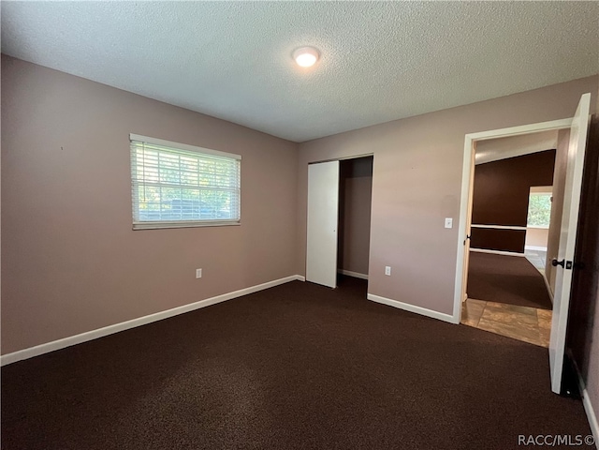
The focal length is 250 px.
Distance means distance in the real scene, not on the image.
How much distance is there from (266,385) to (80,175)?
2.42 metres

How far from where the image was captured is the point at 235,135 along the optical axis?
3375mm

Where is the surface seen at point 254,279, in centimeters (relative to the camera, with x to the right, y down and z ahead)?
(-69, 84, 377)

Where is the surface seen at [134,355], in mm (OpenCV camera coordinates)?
(-1421, 1123, 2115)

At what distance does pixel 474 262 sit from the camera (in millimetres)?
5984

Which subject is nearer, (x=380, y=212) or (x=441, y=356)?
(x=441, y=356)

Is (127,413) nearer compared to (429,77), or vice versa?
(127,413)

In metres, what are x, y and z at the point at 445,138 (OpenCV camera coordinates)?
(1.67, -0.99, 2.80)

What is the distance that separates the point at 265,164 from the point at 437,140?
2336mm

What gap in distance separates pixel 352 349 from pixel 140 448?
1653 millimetres

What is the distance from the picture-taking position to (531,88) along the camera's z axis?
226 cm

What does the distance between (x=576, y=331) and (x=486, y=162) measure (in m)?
6.95

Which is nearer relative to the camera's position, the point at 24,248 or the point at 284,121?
the point at 24,248

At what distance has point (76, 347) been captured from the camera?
222cm

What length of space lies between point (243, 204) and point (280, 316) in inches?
63.6

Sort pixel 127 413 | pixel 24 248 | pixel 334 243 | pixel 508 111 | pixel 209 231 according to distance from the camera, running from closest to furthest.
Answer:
pixel 127 413 < pixel 24 248 < pixel 508 111 < pixel 209 231 < pixel 334 243

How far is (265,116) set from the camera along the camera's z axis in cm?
308

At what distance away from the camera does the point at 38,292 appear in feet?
6.79

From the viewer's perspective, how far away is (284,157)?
411 cm

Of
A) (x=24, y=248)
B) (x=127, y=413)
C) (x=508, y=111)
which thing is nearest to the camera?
(x=127, y=413)

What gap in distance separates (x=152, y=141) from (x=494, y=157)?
26.2ft

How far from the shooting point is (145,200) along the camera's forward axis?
2.64 m

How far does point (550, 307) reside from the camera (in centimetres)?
334
